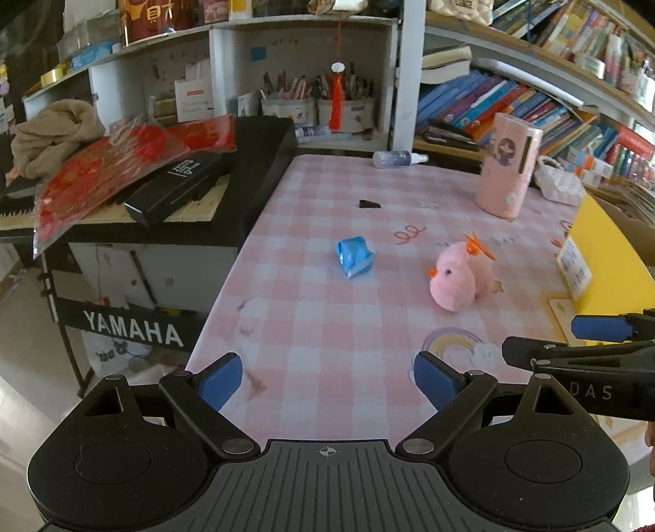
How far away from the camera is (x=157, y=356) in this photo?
3.062ft

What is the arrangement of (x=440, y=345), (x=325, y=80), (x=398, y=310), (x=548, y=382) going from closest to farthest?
(x=548, y=382) → (x=440, y=345) → (x=398, y=310) → (x=325, y=80)

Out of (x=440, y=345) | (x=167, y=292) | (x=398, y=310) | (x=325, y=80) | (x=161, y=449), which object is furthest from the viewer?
(x=167, y=292)

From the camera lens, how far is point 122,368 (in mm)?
951

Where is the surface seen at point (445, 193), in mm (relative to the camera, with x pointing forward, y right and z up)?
(497, 204, 127)

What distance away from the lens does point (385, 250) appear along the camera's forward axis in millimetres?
360

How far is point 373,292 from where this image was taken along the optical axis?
0.304 metres

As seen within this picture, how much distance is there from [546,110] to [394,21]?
42.2 centimetres

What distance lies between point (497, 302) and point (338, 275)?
0.581ft

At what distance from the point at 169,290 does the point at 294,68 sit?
856 mm

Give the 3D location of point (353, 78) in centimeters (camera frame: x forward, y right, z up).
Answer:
(68.8, 6.5, 48.4)

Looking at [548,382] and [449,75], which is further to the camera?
[449,75]

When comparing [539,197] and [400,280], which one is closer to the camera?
[400,280]

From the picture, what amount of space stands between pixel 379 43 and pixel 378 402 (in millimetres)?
824

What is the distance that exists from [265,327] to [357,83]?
27.10 inches

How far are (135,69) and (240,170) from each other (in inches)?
28.56

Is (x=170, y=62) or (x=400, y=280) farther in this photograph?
(x=170, y=62)

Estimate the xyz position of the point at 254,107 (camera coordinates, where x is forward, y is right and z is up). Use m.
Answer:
(0.716, -0.190, 0.418)

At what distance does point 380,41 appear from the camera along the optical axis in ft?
2.119

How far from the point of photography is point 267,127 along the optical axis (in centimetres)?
55.9

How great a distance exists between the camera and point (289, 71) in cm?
73.8

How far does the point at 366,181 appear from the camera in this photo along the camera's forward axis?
0.510m

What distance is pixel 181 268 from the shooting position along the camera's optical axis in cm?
95.6
